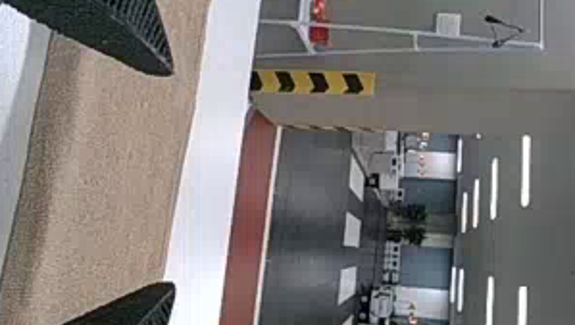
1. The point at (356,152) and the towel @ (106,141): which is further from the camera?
point at (356,152)
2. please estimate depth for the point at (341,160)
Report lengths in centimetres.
591.0
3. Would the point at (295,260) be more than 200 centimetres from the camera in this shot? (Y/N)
Y
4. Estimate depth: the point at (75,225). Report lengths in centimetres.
30.4
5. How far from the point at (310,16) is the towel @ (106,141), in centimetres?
191.8
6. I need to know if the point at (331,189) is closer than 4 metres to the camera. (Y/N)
N
